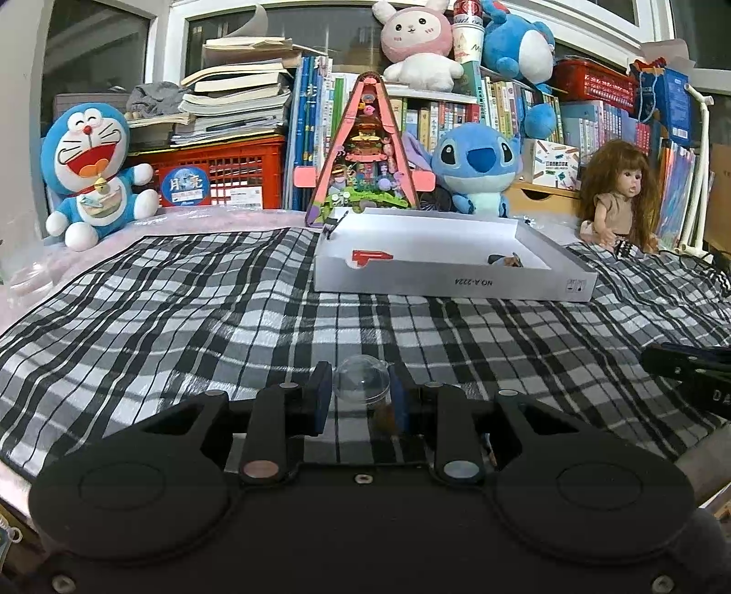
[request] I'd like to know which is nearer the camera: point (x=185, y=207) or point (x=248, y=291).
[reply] point (x=248, y=291)
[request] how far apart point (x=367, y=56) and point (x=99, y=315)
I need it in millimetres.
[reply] 858
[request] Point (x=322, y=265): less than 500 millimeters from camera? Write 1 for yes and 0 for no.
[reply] 1
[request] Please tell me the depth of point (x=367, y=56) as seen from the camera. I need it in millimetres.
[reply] 758
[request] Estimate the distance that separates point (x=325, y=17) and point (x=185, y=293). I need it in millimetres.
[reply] 831
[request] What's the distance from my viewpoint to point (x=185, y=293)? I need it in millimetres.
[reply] 301
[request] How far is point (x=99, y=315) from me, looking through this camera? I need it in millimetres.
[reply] 247
